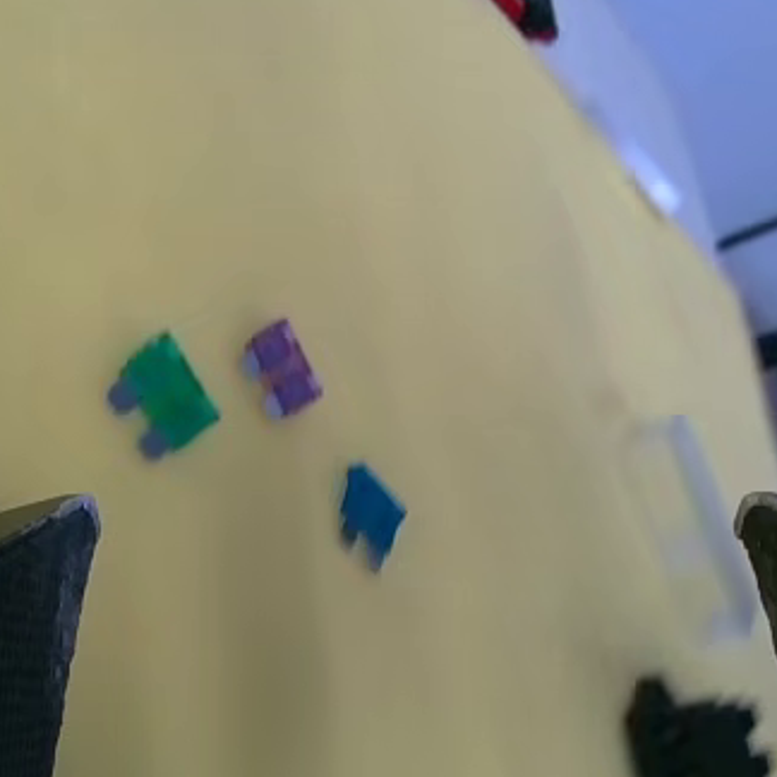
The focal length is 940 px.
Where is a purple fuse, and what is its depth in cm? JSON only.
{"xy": [284, 365], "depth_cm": 20.8}
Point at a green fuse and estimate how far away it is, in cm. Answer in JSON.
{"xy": [159, 396], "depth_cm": 17.4}
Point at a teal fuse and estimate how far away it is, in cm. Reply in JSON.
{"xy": [368, 509], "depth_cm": 21.9}
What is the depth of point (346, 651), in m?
0.197
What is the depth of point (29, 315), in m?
0.158
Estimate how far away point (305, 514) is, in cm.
20.2
